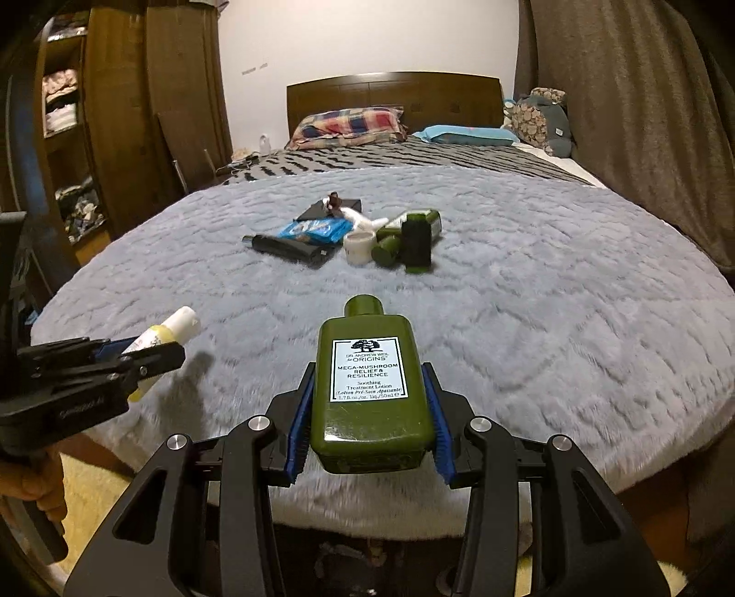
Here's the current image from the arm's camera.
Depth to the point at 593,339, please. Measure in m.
Roughly 0.167 metres.

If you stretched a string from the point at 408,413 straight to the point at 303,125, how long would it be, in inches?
Roughly 68.2 inches.

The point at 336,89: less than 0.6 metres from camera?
No.

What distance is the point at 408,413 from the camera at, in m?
Roughly 0.087 metres.

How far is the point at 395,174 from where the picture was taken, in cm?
Roughly 62.5 centimetres.

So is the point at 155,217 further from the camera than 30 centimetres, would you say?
Yes.

